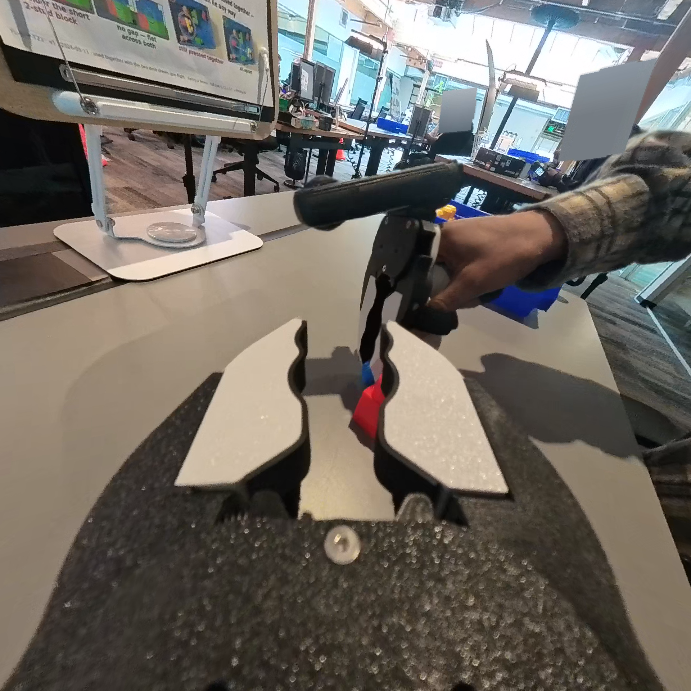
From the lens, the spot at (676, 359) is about 241.3 centimetres away.
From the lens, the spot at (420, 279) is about 21.4 centimetres away.
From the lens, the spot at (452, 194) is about 21.8 centimetres away.
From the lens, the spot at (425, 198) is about 21.1 centimetres away.
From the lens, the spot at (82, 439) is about 19.6 centimetres away.
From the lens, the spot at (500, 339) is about 44.2 centimetres away.
